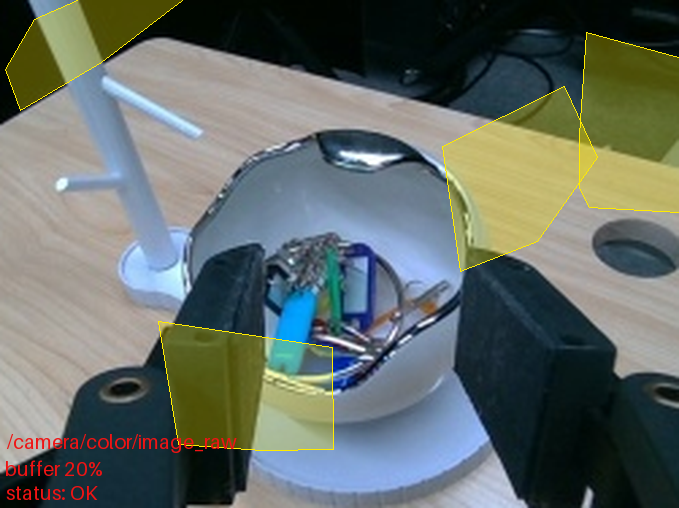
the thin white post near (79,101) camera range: 29.0cm
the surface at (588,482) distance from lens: 7.7cm
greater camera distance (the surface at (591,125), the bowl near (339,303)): The surface at (591,125)
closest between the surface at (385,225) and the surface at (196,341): The surface at (196,341)
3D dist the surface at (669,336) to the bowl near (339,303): 17.1cm
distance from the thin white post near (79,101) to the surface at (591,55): 173.8cm
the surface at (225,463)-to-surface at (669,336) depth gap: 22.8cm
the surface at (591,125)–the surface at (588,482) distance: 157.9cm
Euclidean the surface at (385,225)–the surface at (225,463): 24.3cm
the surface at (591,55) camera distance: 172.6cm
